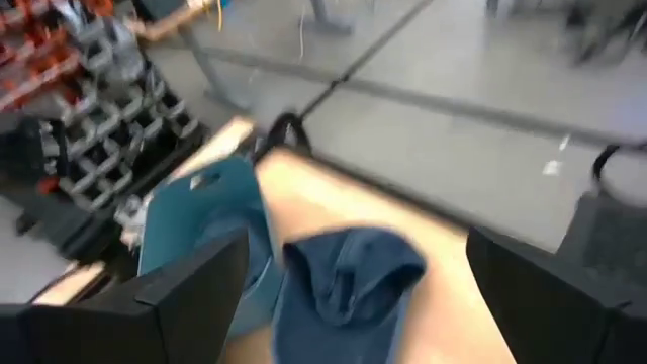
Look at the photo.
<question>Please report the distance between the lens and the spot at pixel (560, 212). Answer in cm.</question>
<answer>131.5 cm</answer>
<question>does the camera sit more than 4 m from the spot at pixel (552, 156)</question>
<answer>Nope</answer>
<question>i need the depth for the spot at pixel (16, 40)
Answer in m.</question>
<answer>1.535 m</answer>
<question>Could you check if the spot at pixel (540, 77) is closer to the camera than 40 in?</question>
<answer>Nope</answer>
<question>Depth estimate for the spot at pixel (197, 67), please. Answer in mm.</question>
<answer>3214 mm</answer>
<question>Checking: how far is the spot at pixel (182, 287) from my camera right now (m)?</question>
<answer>0.067 m</answer>
